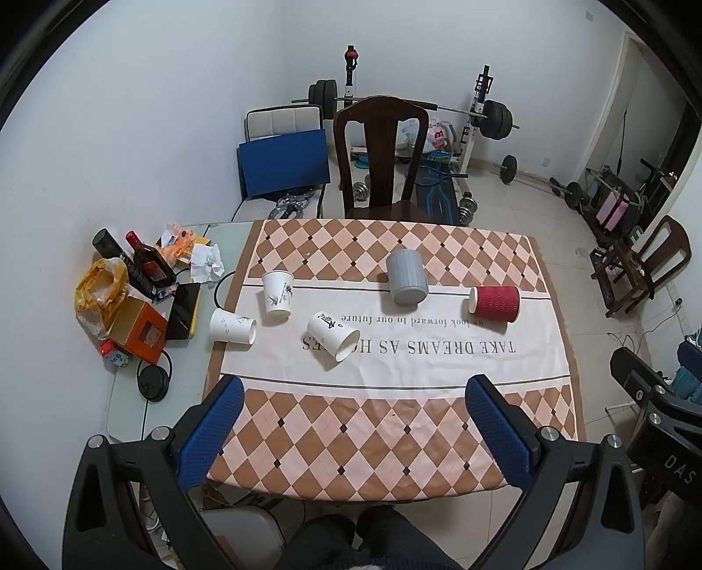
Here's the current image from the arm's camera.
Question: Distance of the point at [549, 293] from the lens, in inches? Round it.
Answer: 25 in

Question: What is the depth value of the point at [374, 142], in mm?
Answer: 1023 mm

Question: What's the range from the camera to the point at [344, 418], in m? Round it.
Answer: 0.47 m

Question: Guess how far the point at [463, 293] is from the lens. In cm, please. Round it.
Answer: 62 cm

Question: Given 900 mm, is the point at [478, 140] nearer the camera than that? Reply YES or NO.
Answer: NO

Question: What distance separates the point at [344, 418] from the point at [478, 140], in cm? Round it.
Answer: 261 cm

